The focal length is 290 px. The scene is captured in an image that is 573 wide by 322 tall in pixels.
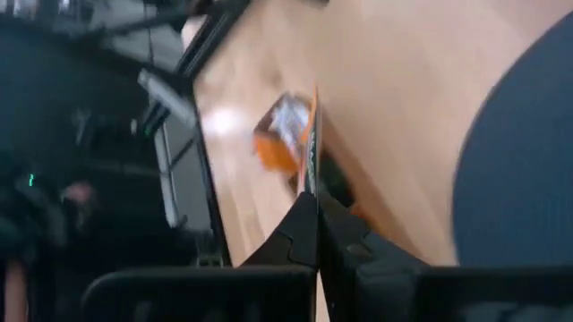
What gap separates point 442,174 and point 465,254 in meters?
0.073

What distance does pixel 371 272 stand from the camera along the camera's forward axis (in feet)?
0.175

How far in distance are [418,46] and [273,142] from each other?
0.641ft

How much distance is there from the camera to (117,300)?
0.117ft

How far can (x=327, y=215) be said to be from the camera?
82 millimetres

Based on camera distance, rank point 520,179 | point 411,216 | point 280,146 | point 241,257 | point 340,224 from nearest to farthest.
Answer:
point 340,224, point 520,179, point 411,216, point 280,146, point 241,257

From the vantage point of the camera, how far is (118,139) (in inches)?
30.69

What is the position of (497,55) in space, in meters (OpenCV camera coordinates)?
(0.191, -0.094, 0.256)

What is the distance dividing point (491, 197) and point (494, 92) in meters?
0.092

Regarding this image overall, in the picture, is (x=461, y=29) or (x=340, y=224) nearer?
(x=340, y=224)

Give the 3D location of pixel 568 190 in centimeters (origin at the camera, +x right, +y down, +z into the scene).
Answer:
(21.0, 2.3, 21.1)

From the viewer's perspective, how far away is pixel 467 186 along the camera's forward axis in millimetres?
257

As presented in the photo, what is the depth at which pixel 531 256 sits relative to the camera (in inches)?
8.66

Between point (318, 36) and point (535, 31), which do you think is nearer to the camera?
point (535, 31)

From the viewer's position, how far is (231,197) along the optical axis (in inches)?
20.06

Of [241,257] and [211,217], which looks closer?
[241,257]

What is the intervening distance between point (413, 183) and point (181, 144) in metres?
0.530

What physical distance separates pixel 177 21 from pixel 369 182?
1.535ft

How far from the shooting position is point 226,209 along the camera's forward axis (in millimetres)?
513

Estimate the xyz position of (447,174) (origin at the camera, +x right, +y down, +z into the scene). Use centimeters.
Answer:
(15.4, 1.4, 27.1)

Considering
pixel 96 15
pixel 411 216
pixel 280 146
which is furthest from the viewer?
pixel 96 15

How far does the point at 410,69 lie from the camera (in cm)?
31.1

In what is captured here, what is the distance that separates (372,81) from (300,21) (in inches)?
6.99
